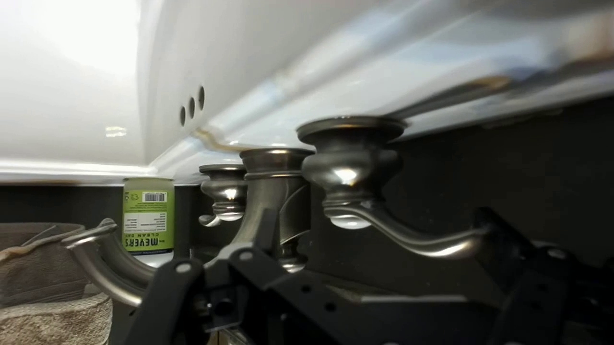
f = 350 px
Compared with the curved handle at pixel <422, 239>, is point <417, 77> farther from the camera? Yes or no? No
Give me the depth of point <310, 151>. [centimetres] Somewhere near 27.4 cm.
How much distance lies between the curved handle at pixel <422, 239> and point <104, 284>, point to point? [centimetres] That's roughly 18.7 cm.
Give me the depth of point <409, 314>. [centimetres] 9.0 cm or so.
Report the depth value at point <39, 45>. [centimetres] Depth: 32.1 cm.
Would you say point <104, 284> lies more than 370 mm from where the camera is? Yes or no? No
